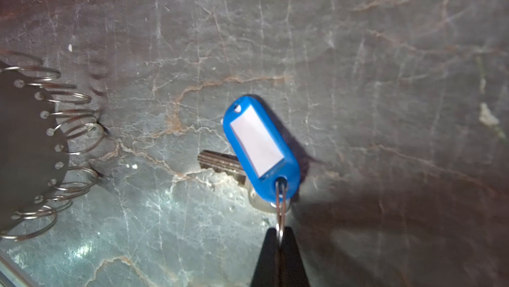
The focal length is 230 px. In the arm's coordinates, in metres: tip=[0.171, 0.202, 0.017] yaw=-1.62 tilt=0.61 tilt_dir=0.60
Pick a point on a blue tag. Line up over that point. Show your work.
Blue tag: pixel (258, 141)
Spot straight below the gripper: (285, 232)
Offset right in the picture ≈ -0.010 m
Offset up in the picture ≈ 0.039 m
Picture right, in the arm's axes = (cos(yaw), sin(yaw)) = (cos(-1.62), sin(-1.62)) = (-0.049, -0.999)
Picture up, in the arm's axes = (-sin(yaw), cos(yaw)) = (0.999, -0.049)
Move = offset right × picture right + offset up × picture up = -0.010 × (-0.049, -0.999) + 0.039 × (0.999, -0.049) = (0.039, 0.008) m
Goal = tip + move = (0.171, 0.202) + (0.039, 0.008) = (0.210, 0.210) m
Distance to move = √(0.039² + 0.008²) = 0.040 m
Already lined up (within 0.02 m)? 0.040 ≥ 0.02, so no
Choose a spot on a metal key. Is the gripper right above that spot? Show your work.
Metal key: pixel (218, 164)
Spot straight below the gripper: (285, 232)
Offset right in the picture ≈ -0.035 m
Offset up in the picture ≈ 0.025 m
Picture right, in the arm's axes = (cos(yaw), sin(yaw)) = (cos(-1.62), sin(-1.62)) = (-0.049, -0.999)
Picture up, in the arm's axes = (-sin(yaw), cos(yaw)) = (0.999, -0.049)
Move = offset right × picture right + offset up × picture up = -0.035 × (-0.049, -0.999) + 0.025 × (0.999, -0.049) = (0.027, 0.034) m
Goal = tip + move = (0.171, 0.202) + (0.027, 0.034) = (0.198, 0.236) m
Distance to move = √(0.027² + 0.034²) = 0.043 m
Lined up (within 0.02 m)? 0.043 ≥ 0.02, so no
